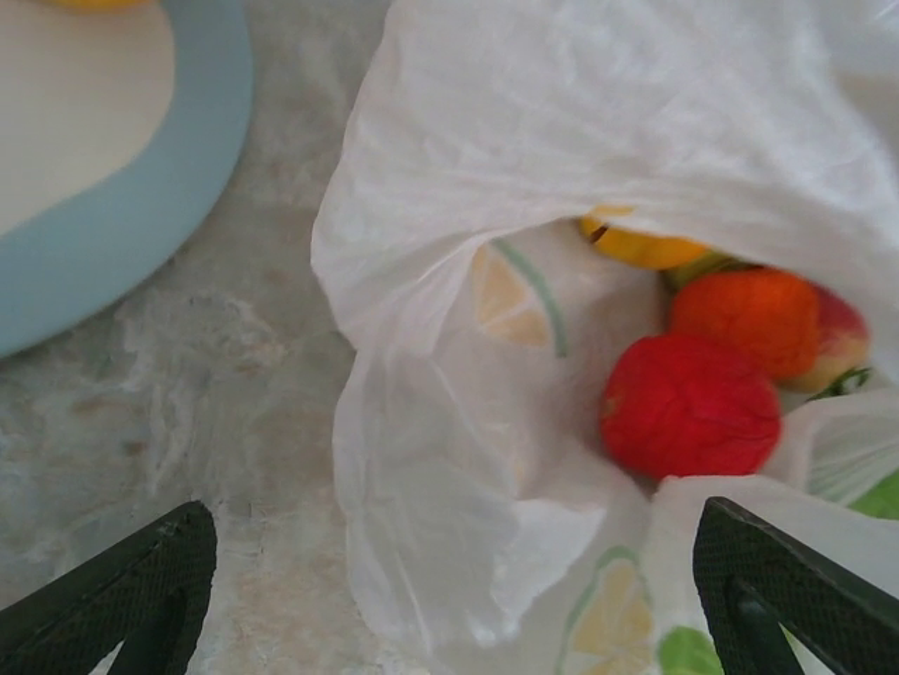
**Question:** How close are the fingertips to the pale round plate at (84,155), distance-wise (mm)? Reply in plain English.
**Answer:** Measured at the fingertips, my distance to the pale round plate at (84,155) is 169 mm.

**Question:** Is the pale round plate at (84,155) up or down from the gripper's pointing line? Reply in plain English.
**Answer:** In the gripper frame, the vertical direction toward the pale round plate at (84,155) is up.

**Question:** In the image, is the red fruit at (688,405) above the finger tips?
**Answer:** Yes.

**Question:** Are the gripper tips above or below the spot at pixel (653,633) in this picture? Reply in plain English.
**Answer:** In the picture, the gripper tips are above the spot at pixel (653,633).

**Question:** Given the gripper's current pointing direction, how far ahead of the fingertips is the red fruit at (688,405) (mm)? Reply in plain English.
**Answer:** In the gripper's forward direction, the gap from the tips to the red fruit at (688,405) measures 98 mm.

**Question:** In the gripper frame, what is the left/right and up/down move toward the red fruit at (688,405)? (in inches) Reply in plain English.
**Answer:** The in-plane displacement from the gripper axis to the red fruit at (688,405) amounts to 3.4 in to the right and 1.6 in down.

